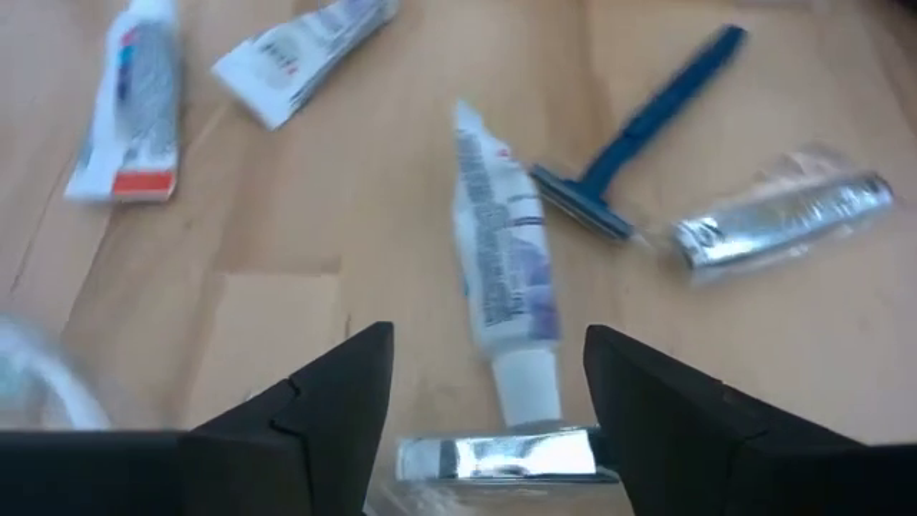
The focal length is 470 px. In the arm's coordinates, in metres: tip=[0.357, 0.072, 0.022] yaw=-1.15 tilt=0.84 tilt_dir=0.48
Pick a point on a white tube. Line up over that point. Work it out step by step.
White tube: at (495, 251)
Where the gripper would land: (498, 364)
Error right in the image ≈ 0.000 m
Error up in the image ≈ 0.031 m
Image right, in the arm's axes = (cos(yaw), sin(yaw)) = (cos(-1.15), sin(-1.15)) = (0.408, -0.913)
Image up, in the arm's axes = (-sin(yaw), cos(yaw)) = (0.913, 0.408)
Move = error right * image right + error up * image up = 0.000 * (0.408, -0.913) + 0.031 * (0.913, 0.408) = (0.028, 0.013) m
Target = tip + move = (0.357, 0.072) + (0.028, 0.013) = (0.385, 0.085) m
Length of the move = sqrt(0.028^2 + 0.013^2) = 0.031 m
Lined up before the move (within 0.02 m)? 0.031 >= 0.02, so no
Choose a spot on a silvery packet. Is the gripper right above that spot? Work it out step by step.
Silvery packet: at (495, 456)
Where the gripper would land: (498, 364)
Error right in the image ≈ -0.002 m
Error up in the image ≈ -0.023 m
Image right, in the arm's axes = (cos(yaw), sin(yaw)) = (cos(-1.15), sin(-1.15)) = (0.408, -0.913)
Image up, in the arm's axes = (-sin(yaw), cos(yaw)) = (0.913, 0.408)
Move = error right * image right + error up * image up = -0.002 * (0.408, -0.913) + (-0.023) * (0.913, 0.408) = (-0.022, -0.008) m
Target = tip + move = (0.357, 0.072) + (-0.022, -0.008) = (0.335, 0.064) m
Length of the move = sqrt((-0.022)^2 + (-0.008)^2) = 0.023 m
Lined up (within 0.02 m)? 0.023 >= 0.02, so no
